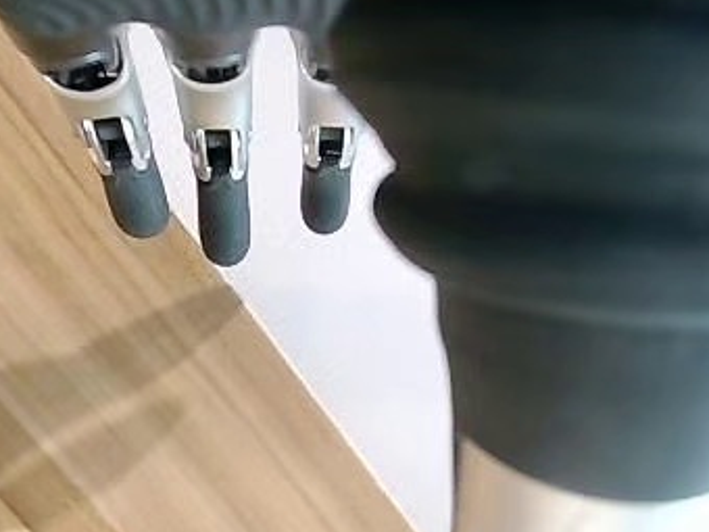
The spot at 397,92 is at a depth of 2 in.
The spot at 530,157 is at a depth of 2 in.
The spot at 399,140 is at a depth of 2 in.
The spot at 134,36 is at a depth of 6 in.
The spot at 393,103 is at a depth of 2 in.
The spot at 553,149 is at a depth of 2 in.
